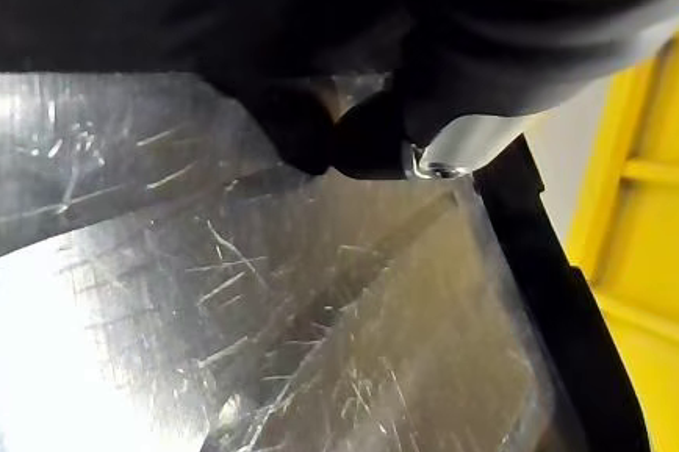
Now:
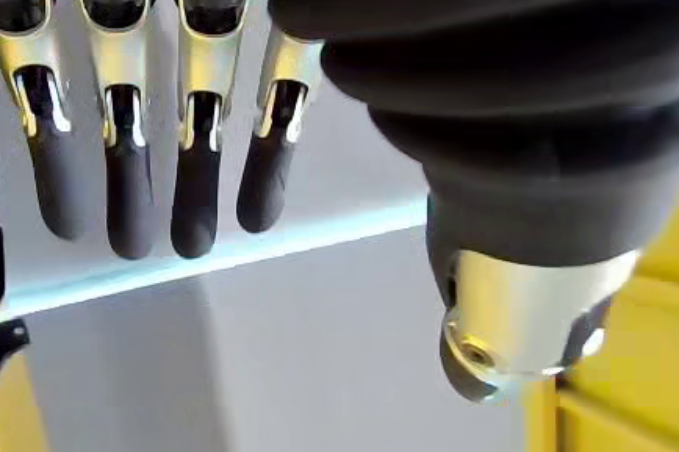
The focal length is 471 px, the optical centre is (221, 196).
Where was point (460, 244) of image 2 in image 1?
on the gripper
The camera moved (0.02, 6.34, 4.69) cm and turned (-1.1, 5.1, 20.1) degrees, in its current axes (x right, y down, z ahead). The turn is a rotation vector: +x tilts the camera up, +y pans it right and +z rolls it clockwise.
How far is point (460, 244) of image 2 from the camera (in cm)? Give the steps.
Match in image 1: it moves with the camera, so can't triangulate
Estimated depth: about 10.2 cm
